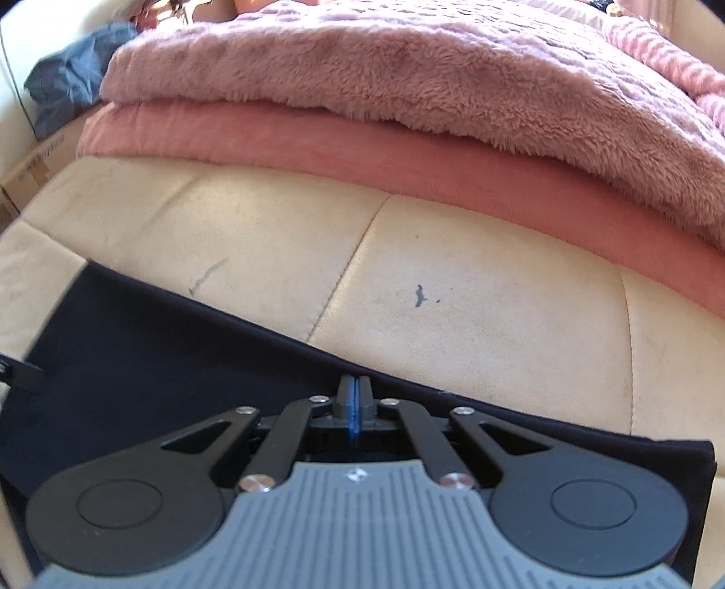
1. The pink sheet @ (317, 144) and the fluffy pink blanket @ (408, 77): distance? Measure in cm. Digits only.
9.6
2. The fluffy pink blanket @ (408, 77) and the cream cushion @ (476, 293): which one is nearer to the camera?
cream cushion
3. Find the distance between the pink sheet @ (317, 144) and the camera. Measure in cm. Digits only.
26.7
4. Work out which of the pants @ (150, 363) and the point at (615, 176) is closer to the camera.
pants @ (150, 363)
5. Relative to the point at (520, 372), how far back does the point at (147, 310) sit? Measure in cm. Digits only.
3.3
